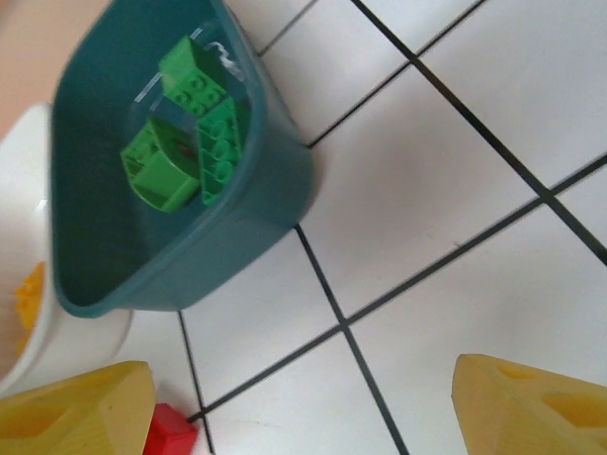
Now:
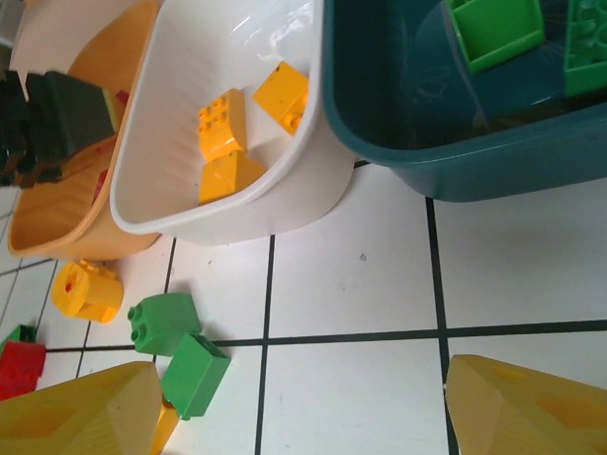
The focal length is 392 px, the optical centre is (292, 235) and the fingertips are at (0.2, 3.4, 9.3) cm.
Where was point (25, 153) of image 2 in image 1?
out of view
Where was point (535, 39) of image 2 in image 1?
[192, 183]
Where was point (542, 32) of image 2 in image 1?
[192, 178]
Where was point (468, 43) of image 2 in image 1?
[152, 198]
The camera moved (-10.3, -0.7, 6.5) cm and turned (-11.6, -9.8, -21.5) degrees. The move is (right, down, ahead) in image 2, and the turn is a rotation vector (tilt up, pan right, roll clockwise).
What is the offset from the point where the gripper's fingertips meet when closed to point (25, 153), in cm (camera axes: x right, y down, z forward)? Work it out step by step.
Match in image 1: out of view, so can't triangulate
Depth by eye ≈ 25.0 cm
Right of the camera ≈ -17.3 cm
Down from the camera ≈ -5.3 cm
Offset = (right, down, depth) - fingertips = (-17.3, -5.3, 25.0) - (0.2, 3.4, 9.3) = (-17.5, -8.7, 15.7) cm
Would the fingertips close on that exact spot? no
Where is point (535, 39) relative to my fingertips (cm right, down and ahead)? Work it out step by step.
Match in image 1: (192, 183)
Lens distortion: small
With the camera's turn undone = (192, 183) rotated by (11.6, 9.8, 21.5) degrees = (298, 81)
Shift in x = 298 - 535 = -237 px
Pixels from centre = 298 - 292 = 6 px
Depth = (focal length * move right - pixels from centre * move ahead) / shift = (392 * (-10.3) - 6 * 6.5) / (-237) = (-4037.6 - 39) / (-237) = -4076.6 / (-237) = 17.2 cm
Right of the camera ≈ 10.8 cm
Down from the camera ≈ -8.7 cm
Offset = (right, down, depth) - fingertips = (10.8, -8.7, 17.2) - (0.2, 3.4, 9.3) = (10.6, -12.1, 7.9) cm
Would the fingertips close on that exact spot? no
